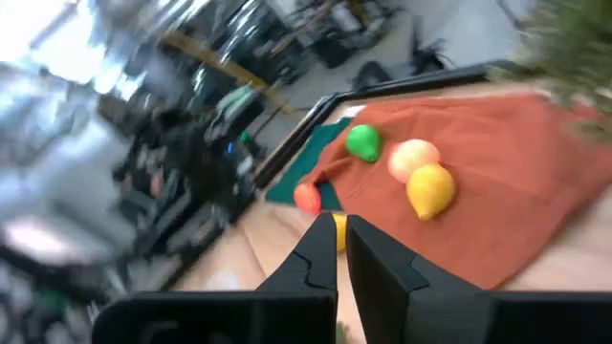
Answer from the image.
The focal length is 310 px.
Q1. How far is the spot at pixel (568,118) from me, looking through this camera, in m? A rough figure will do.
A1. Around 0.27 m.

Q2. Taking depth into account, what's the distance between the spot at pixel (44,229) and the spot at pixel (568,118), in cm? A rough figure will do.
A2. Around 491 cm.

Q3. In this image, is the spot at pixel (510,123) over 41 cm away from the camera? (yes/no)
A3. No.

